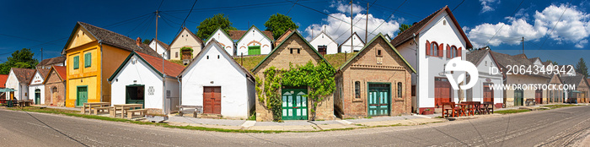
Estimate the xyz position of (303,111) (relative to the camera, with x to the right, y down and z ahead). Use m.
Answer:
(0.46, 2.17, 15.12)

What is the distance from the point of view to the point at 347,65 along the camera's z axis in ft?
52.3

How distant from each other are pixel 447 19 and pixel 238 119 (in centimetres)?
1805

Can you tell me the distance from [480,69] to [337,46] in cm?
1946

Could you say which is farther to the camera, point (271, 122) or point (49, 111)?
point (49, 111)

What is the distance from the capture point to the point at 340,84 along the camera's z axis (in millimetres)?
16406

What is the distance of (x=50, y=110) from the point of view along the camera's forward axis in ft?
65.6

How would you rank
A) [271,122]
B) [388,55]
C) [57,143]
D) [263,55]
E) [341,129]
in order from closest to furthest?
[57,143], [341,129], [271,122], [388,55], [263,55]

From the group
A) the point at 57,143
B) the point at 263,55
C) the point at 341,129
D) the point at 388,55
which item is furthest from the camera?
the point at 263,55

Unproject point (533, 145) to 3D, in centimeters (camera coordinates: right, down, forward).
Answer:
(756, 228, 829)

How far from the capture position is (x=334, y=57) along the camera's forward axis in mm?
29688

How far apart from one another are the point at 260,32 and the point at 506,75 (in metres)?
30.4

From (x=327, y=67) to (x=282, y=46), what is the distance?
2863 mm

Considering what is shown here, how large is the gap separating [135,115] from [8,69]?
5988 centimetres

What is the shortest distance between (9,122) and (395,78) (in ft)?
68.9

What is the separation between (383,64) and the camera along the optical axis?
1695 centimetres

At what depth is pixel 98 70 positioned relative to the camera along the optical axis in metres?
21.5

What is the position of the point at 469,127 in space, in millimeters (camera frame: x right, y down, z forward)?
(8190, 2546, 12266)

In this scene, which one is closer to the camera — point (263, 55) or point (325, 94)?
point (325, 94)

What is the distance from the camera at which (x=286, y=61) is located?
50.1 feet

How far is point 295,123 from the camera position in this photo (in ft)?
44.9

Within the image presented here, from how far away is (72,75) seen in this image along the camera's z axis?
23750mm

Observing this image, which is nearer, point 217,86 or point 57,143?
point 57,143
